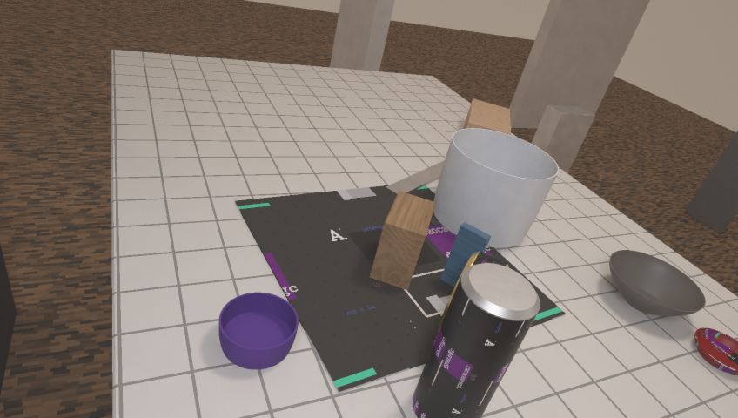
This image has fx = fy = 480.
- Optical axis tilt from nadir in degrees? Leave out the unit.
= 59
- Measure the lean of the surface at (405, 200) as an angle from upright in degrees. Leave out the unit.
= 90
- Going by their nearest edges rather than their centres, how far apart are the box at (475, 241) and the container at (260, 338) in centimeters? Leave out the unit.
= 17.9
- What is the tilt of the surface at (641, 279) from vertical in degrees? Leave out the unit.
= 48
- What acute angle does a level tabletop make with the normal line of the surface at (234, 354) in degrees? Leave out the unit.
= 6
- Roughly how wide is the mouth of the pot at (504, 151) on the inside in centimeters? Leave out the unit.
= 13.2
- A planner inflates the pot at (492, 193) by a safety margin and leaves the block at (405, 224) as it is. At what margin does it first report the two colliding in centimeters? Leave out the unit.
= 7.0
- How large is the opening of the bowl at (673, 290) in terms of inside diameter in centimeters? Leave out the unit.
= 10.2
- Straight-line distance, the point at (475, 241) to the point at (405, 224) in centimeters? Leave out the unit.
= 7.3
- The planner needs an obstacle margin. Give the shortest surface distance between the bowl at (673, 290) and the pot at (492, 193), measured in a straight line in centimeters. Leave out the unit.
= 9.5
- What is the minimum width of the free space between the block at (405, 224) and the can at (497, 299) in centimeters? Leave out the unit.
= 11.1
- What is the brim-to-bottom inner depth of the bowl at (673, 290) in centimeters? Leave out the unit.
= 3.3
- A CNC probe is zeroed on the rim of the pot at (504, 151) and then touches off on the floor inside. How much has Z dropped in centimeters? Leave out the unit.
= 9.7
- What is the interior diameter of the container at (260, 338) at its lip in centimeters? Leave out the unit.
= 5.9
